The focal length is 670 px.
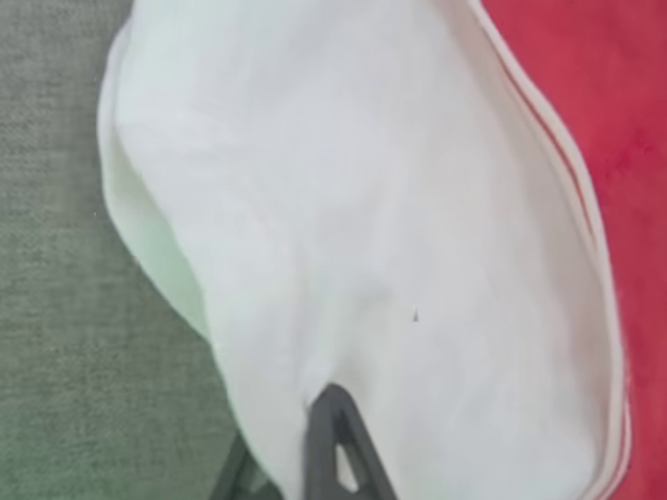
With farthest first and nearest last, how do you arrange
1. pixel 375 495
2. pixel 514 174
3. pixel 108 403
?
pixel 514 174
pixel 108 403
pixel 375 495

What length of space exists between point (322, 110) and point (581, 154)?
58 mm

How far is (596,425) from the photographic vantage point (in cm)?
13.7

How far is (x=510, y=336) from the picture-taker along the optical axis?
0.135 metres

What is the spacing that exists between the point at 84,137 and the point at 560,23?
0.344ft

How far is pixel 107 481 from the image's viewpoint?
0.112m

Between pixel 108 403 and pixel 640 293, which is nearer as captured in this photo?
pixel 108 403

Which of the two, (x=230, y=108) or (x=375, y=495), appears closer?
(x=375, y=495)

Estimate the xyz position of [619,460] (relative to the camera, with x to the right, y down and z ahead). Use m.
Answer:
(0.059, 0.043, 0.137)

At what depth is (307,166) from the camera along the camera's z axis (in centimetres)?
12.6

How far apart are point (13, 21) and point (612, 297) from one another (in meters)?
0.132

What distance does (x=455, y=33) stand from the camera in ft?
0.472

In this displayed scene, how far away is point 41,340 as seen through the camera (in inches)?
4.47

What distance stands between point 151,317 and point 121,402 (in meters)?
0.016

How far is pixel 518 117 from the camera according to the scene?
145 mm

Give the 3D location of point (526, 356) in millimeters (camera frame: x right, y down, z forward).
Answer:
(39, 21, 135)

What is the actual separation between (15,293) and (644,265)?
0.130 metres

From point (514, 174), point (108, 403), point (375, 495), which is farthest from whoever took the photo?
point (514, 174)

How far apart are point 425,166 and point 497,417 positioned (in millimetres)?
51

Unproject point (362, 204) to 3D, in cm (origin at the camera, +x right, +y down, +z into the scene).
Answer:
(0.5, -0.8, 12.9)

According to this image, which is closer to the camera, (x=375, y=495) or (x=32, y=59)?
(x=375, y=495)

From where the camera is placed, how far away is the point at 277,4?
5.06 inches

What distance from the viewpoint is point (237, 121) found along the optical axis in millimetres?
122
